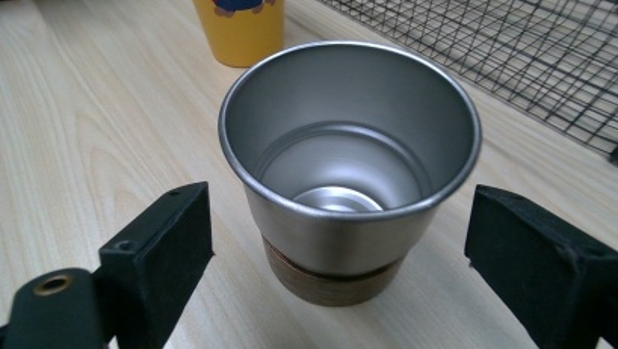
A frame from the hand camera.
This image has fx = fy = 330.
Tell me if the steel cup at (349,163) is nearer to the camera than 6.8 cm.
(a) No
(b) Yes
(a) No
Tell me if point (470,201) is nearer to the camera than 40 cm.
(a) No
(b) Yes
(b) Yes
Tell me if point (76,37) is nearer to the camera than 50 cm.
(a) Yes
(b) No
(a) Yes
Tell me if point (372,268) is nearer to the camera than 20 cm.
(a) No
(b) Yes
(b) Yes
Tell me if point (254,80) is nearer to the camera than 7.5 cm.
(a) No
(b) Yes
(a) No
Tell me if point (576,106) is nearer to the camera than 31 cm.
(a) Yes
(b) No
(a) Yes
